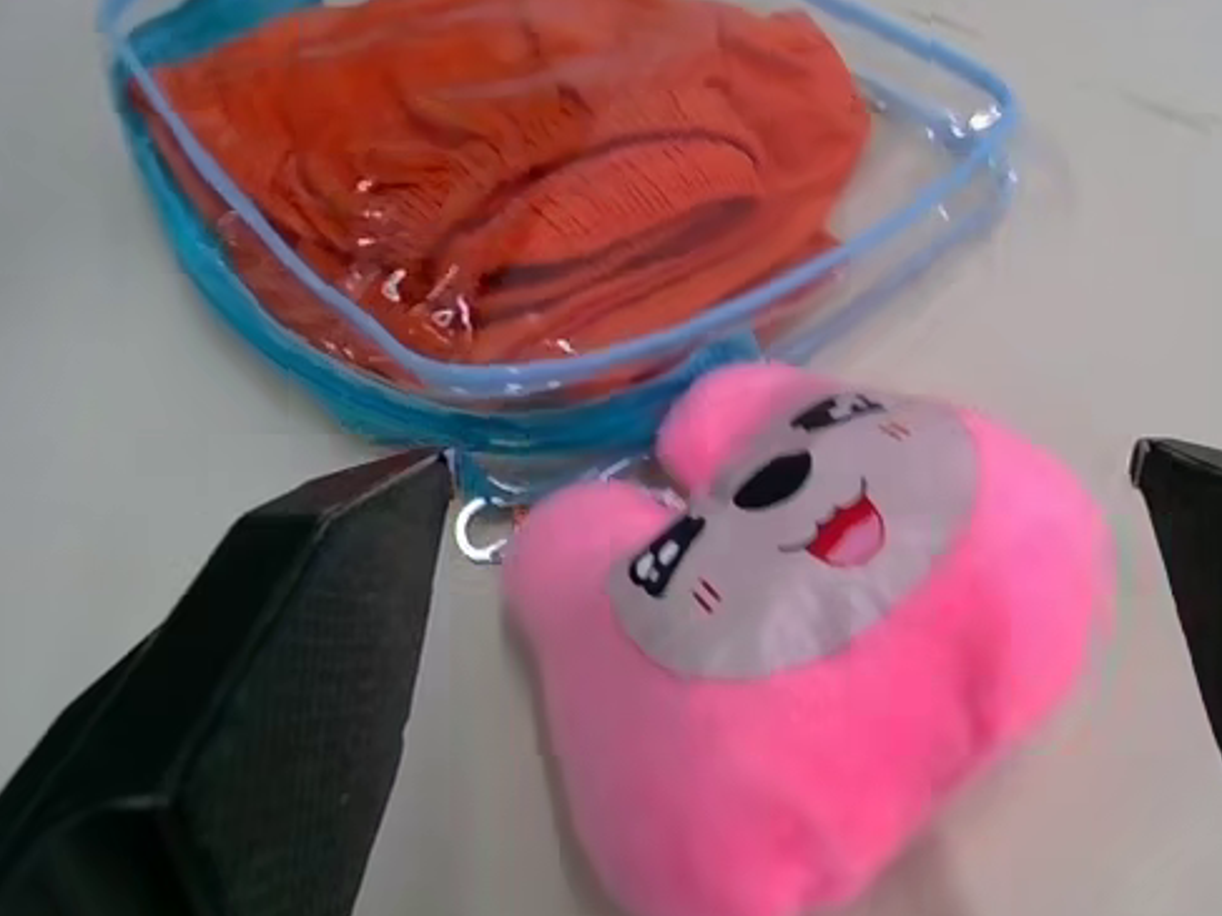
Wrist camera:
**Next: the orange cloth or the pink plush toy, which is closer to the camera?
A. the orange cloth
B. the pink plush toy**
B.

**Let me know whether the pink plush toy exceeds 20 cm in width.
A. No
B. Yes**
A.

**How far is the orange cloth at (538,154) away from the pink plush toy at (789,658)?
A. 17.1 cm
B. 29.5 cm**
A.

